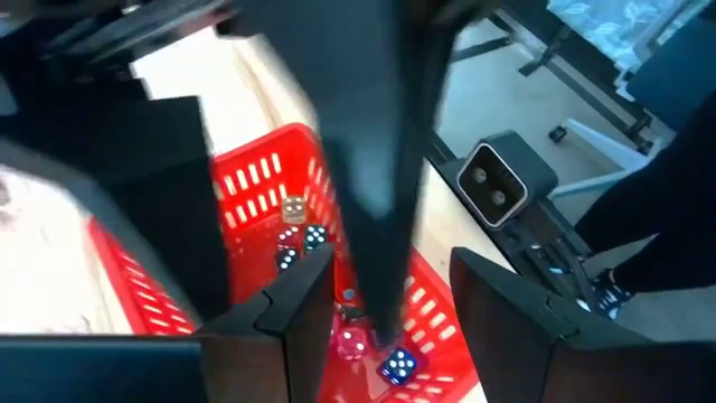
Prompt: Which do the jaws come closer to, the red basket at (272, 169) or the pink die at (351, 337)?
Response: The pink die.

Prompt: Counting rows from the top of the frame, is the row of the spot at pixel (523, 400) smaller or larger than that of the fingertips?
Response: The row number is larger for the spot at pixel (523, 400).

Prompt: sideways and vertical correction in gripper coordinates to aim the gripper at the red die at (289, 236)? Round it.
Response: The gripper should go 0.05 m to the left and 0.03 m down.

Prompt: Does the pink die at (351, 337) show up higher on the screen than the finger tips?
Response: No.

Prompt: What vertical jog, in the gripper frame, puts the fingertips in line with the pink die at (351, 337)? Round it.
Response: Shift 0.07 m down.

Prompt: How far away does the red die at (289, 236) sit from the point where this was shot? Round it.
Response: Around 0.21 m.

